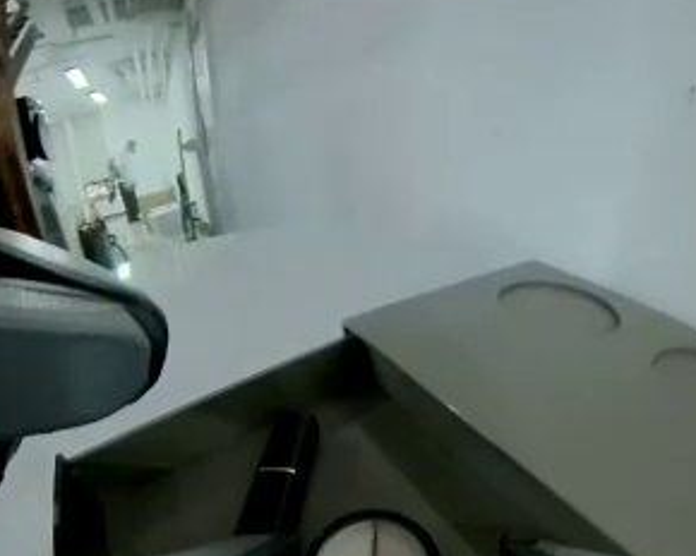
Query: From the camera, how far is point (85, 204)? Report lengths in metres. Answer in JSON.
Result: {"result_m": 3.703}
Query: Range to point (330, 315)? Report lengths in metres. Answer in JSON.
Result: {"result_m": 0.321}
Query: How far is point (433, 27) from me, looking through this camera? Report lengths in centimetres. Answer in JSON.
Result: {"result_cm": 51.1}
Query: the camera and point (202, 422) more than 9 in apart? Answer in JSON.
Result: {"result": false}
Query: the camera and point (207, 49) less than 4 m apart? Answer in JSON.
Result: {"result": true}
